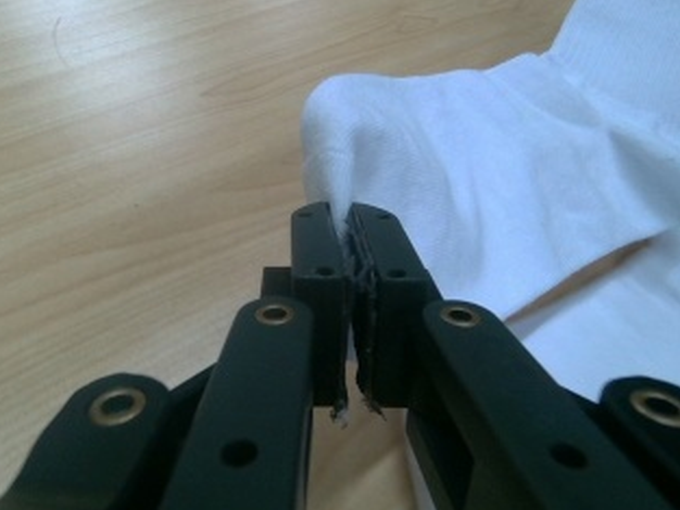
How far into the scene is point 483,333, counting from the camera?
(A) 2 cm
(B) 1 cm
(C) 7 cm
(D) 4 cm
Answer:
(C)
how far away is point 433,53 from the camera in this shot
(A) 27 cm
(B) 17 cm
Answer:
(A)
How far away does point 253,311 sit from the point where this was shot?
(A) 6 cm
(B) 8 cm
Answer:
(B)
Checking: how far is point 387,124 from my camera right now?
(A) 41 cm
(B) 8 cm
(C) 24 cm
(D) 14 cm
Answer:
(D)
